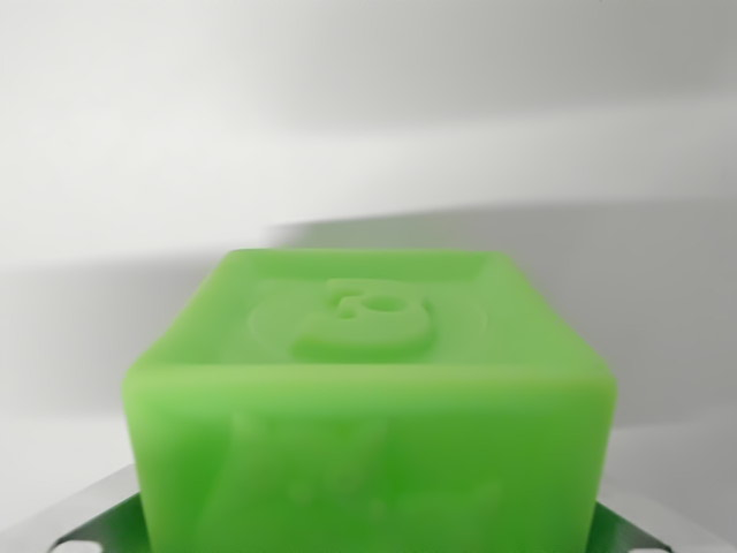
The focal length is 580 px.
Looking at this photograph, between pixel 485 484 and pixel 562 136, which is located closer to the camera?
pixel 485 484

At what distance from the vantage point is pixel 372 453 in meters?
0.075

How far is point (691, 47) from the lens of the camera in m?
0.117

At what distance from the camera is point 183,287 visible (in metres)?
0.131

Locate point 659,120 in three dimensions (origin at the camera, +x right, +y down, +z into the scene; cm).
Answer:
(5.8, -3.3, 12.1)

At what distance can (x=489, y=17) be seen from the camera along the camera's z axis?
115 mm

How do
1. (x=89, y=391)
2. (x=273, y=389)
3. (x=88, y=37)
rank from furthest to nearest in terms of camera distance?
(x=89, y=391) → (x=88, y=37) → (x=273, y=389)

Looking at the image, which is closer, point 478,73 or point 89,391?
point 478,73

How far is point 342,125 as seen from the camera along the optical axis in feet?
0.398

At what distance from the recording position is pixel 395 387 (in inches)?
2.87

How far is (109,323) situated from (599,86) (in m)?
0.118

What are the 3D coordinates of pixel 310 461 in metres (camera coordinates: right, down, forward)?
(-0.009, 0.023, 0.075)

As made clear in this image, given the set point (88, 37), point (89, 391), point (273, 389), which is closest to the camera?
point (273, 389)

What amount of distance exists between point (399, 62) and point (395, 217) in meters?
0.031

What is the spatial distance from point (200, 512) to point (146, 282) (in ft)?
0.219

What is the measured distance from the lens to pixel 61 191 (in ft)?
0.410

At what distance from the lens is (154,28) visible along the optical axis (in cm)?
11.6

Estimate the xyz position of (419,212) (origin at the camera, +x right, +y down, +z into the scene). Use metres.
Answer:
(0.009, -0.014, 0.127)

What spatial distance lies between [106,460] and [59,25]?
0.099 meters

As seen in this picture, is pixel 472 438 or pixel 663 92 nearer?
pixel 472 438

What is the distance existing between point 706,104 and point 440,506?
0.098m

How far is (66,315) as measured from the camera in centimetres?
13.3

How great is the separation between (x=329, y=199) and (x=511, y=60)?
0.047 m
